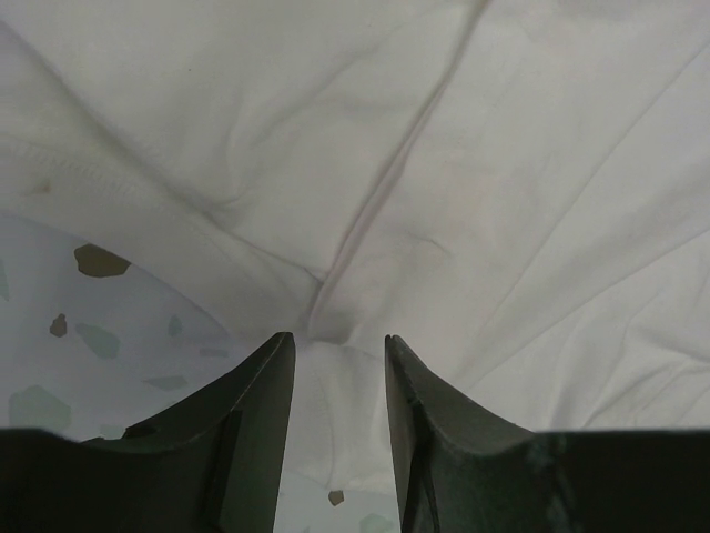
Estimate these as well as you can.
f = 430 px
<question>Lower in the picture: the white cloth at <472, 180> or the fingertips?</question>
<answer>the fingertips</answer>
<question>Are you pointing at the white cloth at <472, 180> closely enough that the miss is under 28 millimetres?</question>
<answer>no</answer>
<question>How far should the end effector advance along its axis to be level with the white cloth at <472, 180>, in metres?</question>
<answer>0.055 metres</answer>
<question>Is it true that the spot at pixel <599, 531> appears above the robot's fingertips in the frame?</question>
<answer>no</answer>
